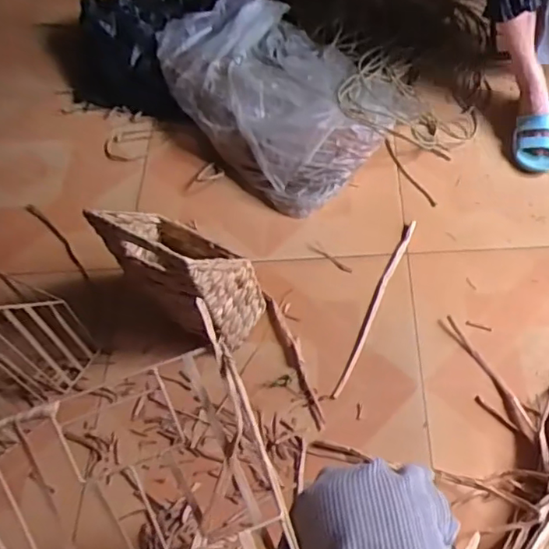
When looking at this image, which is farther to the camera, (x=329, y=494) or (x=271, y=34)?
(x=271, y=34)

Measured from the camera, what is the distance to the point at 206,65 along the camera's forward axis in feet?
4.593

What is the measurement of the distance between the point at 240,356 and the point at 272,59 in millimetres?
737

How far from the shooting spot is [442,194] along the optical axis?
4.067 feet

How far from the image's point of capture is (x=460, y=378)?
99.3cm

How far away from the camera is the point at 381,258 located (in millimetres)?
1155

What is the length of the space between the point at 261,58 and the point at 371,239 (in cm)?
53.2

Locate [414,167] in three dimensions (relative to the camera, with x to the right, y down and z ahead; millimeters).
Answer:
(316, -236, 1275)

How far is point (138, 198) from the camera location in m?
1.343

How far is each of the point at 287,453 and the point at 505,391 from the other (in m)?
0.398

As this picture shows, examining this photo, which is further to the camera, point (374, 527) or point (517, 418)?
point (517, 418)

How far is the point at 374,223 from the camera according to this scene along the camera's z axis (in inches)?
47.33

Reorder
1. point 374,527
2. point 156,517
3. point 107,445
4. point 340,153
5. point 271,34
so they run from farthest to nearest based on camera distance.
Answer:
point 271,34
point 340,153
point 107,445
point 156,517
point 374,527

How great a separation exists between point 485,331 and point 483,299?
7.2cm

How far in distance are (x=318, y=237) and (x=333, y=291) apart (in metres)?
0.136

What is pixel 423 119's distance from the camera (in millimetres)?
1355

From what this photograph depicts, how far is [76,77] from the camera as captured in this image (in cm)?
150.6

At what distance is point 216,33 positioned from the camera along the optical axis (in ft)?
4.711

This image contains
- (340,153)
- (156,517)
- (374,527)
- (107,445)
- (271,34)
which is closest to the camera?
(374,527)

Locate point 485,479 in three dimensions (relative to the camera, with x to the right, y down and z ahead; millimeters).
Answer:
(346, 336, 878)

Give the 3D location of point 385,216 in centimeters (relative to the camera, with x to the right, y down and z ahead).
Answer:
(23.9, -12.2, 120.9)

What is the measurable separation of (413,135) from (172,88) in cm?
57.6

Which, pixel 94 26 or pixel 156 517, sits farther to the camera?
pixel 94 26
